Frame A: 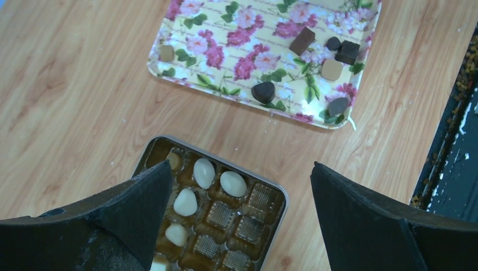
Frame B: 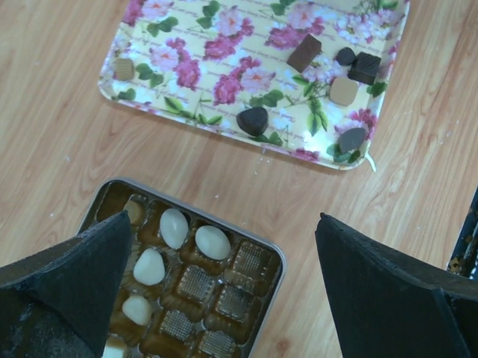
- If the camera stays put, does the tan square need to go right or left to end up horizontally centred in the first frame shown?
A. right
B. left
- B. left
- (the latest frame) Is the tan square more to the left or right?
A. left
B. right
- B. right
